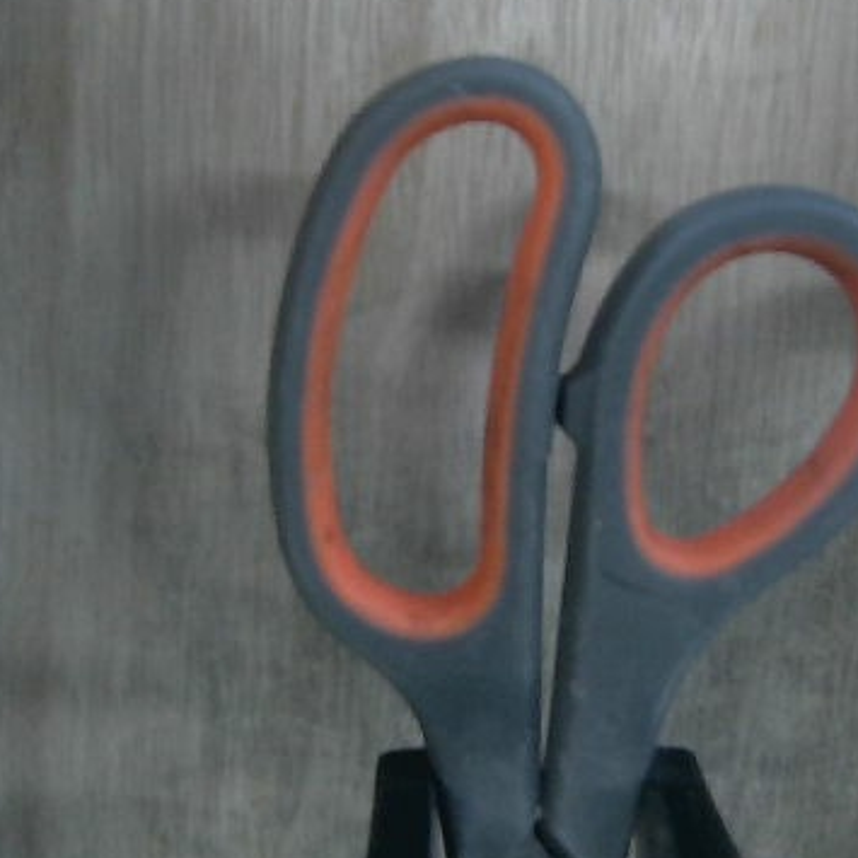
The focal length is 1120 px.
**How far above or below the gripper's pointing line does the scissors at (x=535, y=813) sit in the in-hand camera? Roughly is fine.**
1 cm up

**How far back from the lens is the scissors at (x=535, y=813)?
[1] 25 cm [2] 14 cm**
[2]

